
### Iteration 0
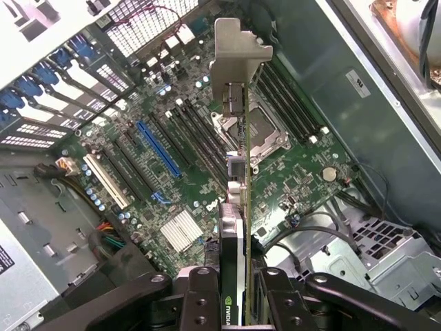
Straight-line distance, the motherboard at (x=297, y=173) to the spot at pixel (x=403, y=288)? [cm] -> 18.0 cm.
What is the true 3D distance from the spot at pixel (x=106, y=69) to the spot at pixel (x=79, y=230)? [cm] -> 18.6 cm.
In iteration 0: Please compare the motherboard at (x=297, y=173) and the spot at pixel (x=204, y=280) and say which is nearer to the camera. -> The spot at pixel (x=204, y=280).

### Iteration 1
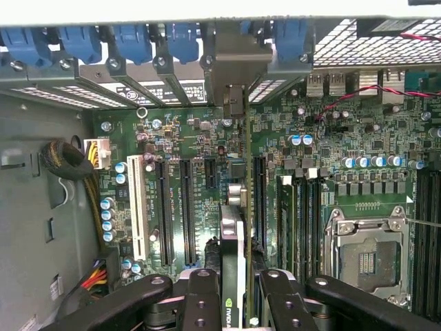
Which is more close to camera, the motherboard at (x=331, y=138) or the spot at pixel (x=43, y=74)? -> The spot at pixel (x=43, y=74).
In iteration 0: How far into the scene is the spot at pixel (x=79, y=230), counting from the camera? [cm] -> 31.7 cm.
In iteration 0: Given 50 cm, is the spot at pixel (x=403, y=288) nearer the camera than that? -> Yes.
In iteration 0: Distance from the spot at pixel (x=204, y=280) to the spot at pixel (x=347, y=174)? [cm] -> 33.4 cm.
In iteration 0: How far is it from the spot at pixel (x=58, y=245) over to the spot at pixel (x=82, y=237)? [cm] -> 4.6 cm.
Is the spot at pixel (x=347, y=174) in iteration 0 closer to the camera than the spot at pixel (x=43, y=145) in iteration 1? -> No.
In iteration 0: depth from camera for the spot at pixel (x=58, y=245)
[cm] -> 26.7 cm.
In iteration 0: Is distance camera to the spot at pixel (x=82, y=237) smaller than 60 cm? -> Yes.
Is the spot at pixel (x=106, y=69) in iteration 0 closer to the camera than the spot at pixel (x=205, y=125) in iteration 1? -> No.
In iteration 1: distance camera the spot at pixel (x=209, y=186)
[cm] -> 22.8 cm.
